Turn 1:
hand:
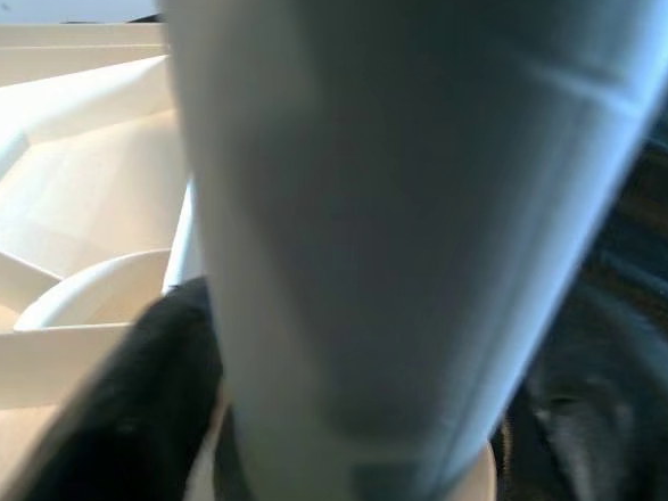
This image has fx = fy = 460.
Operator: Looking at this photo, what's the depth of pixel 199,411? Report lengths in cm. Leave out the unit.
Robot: 6.7
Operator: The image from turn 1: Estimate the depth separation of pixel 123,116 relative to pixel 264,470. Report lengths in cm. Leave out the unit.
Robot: 22.3
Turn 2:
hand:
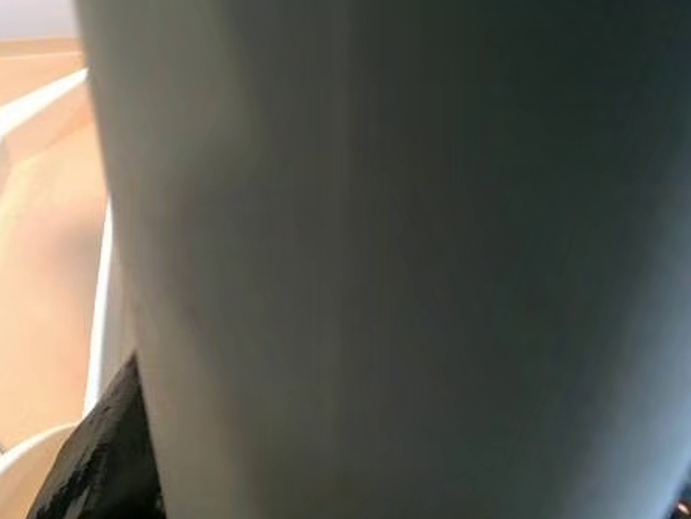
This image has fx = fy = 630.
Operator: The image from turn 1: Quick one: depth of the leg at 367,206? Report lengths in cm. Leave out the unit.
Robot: 5.3
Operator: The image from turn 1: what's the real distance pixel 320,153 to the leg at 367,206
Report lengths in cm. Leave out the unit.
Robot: 0.8
